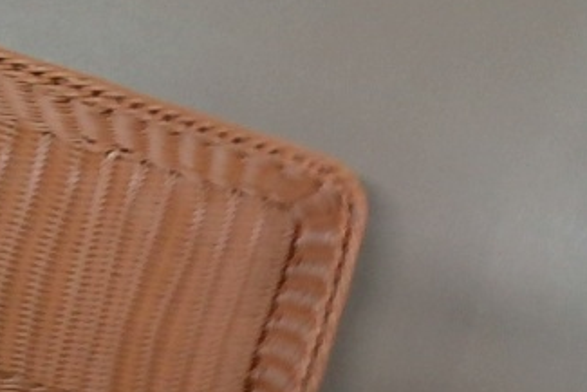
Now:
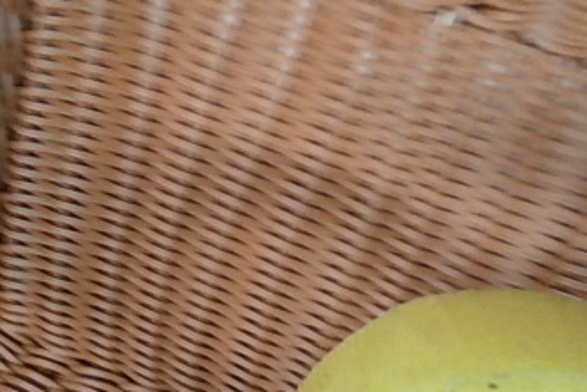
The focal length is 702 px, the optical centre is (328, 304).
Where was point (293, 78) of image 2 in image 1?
[38, 185]
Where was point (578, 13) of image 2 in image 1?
[164, 152]
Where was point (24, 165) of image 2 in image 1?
out of view
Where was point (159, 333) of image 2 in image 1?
out of view
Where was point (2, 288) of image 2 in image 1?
out of view
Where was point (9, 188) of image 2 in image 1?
out of view
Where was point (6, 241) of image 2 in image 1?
out of view
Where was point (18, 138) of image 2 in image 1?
out of view
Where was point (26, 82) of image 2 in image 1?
out of view
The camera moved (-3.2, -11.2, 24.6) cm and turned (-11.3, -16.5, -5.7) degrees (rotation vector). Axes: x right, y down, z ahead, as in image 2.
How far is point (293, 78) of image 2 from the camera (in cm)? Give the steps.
Match in image 1: (38, 185)
Lens distortion: small
Corrected for the turn = (38, 185) rotated by (11.3, 16.5, 5.7) degrees = (265, 31)
Parallax in y = 31 - 78 = -47 px
Pixels from centre = 31 - 304 = -273 px
Depth = (focal length * move down - pixels from centre * move ahead) / parallax = (702 * (-11.2) - (-273) * 24.6) / (-47) = (-7862.4 - (-6715.8)) / (-47) = -1146.6 / (-47) = 24.4 cm
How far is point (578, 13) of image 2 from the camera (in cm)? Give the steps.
Match in image 1: (164, 152)
Lens distortion: small
Corrected for the turn = (164, 152) rotated by (11.3, 16.5, 5.7) degrees = (389, -3)
Parallax in x = 389 - 578 = -189 px
Pixels from centre = 389 - 328 = 61 px
Depth = (focal length * move right - pixels from centre * move ahead) / parallax = (702 * (-3.2) - 61 * 24.6) / (-189) = (-2246.4 - 1500.6) / (-189) = -3747 / (-189) = 19.8 cm
